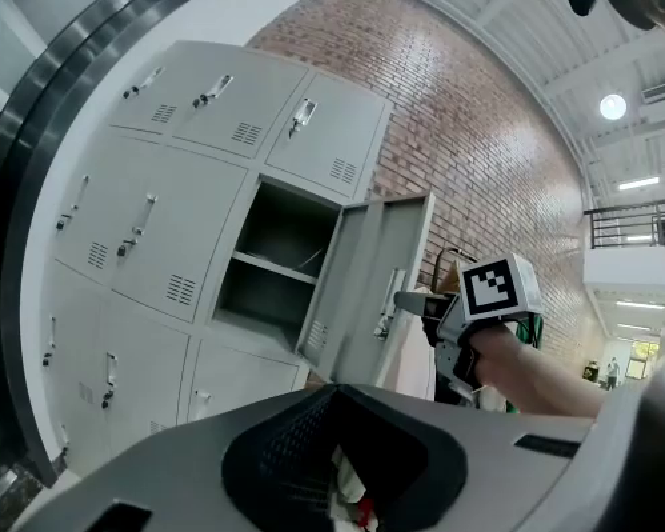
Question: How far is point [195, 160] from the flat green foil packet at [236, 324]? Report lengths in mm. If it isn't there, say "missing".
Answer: missing

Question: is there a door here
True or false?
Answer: true

